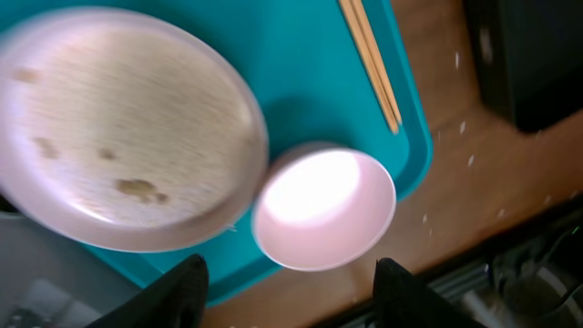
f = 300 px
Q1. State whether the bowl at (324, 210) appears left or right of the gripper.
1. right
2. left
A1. 1

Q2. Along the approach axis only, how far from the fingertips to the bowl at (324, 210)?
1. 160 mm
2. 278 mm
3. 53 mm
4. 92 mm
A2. 1

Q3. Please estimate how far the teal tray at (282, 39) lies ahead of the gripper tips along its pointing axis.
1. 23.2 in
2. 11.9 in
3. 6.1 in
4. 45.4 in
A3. 3

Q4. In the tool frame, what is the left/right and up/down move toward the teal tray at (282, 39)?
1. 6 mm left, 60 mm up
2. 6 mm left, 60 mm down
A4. 1

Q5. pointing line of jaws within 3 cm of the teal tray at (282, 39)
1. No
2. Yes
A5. 1

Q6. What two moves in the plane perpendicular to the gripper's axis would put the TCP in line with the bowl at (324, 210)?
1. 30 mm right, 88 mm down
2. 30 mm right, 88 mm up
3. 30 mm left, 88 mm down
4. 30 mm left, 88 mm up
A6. 1

